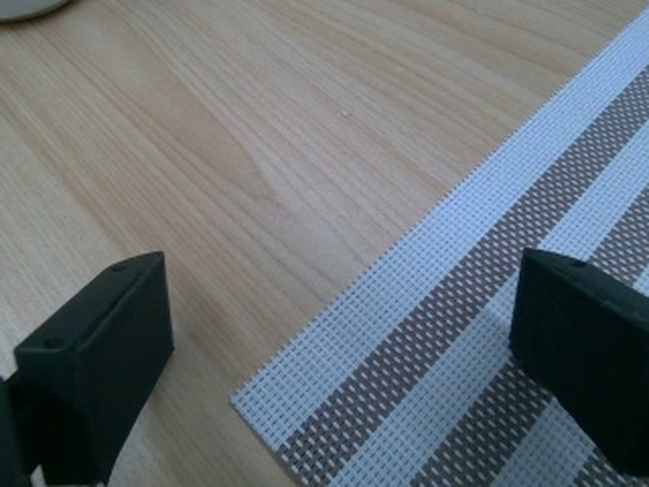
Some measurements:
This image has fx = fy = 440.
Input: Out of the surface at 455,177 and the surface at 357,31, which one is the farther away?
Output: the surface at 357,31
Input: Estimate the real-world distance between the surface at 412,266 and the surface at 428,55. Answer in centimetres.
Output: about 8.2 cm
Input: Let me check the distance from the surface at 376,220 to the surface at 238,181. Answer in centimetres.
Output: about 3.9 cm
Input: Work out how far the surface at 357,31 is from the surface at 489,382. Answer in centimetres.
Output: about 12.3 cm
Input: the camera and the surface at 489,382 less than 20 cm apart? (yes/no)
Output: yes
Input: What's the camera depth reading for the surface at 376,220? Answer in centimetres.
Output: about 11.8 cm
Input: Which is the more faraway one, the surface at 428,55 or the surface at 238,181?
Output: the surface at 428,55
